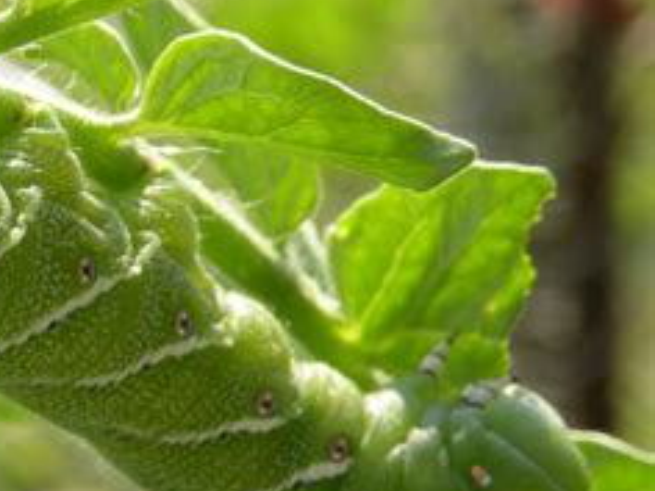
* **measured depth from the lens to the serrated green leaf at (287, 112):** 18.5 cm
